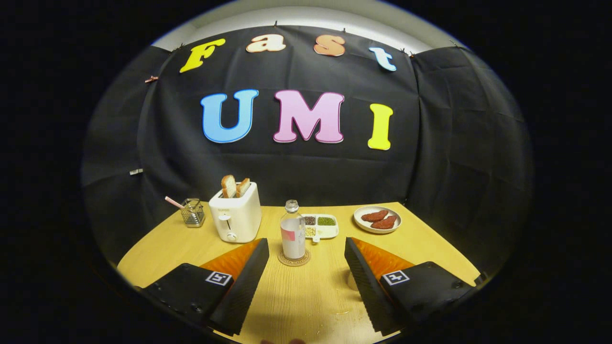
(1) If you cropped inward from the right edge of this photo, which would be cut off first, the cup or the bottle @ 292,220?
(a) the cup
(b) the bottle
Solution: b
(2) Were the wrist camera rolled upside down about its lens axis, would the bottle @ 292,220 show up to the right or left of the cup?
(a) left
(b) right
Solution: a
